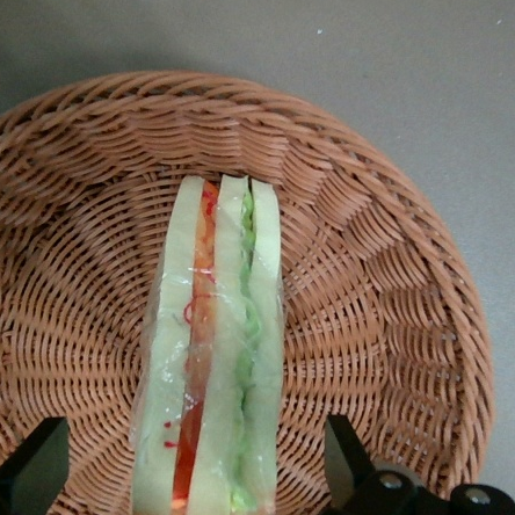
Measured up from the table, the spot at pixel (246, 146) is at 3.5 cm.
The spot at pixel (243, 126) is 4.7 cm above the table.
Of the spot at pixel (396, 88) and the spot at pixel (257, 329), the spot at pixel (396, 88) is lower.
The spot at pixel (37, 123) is 5.6 cm above the table.
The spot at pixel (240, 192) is 3.4 cm above the table.
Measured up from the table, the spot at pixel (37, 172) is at 3.5 cm.
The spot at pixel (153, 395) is 10.7 cm above the table.
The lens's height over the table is 24.6 cm.
